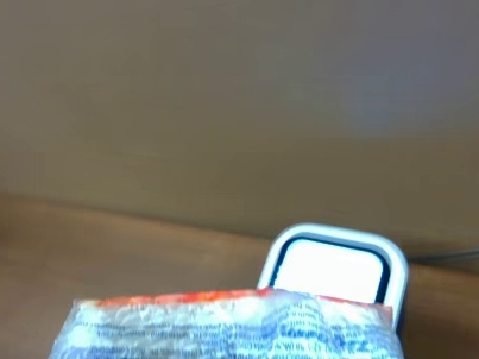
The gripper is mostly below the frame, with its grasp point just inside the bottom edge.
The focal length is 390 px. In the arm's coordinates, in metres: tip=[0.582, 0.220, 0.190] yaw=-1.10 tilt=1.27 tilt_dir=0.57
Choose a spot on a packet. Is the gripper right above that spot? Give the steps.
Packet: at (269, 357)
Where the gripper would land: (232, 354)
Gap right in the picture ≈ 0.015 m
Gap up in the picture ≈ -0.017 m
Picture right, in the arm's axes = (cos(yaw), sin(yaw)) = (cos(-1.10), sin(-1.10)) = (0.454, -0.891)
Picture up, in the arm's axes = (-sin(yaw), cos(yaw)) = (0.891, 0.454)
Move = gap right × picture right + gap up × picture up = 0.015 × (0.454, -0.891) + (-0.017) × (0.891, 0.454) = (-0.008, -0.021) m
Goal = tip + move = (0.582, 0.220) + (-0.008, -0.021) = (0.574, 0.199) m
Distance to move = √((-0.008)² + (-0.021)²) = 0.022 m
Lined up (within 0.02 m)? 0.022 ≥ 0.02, so no
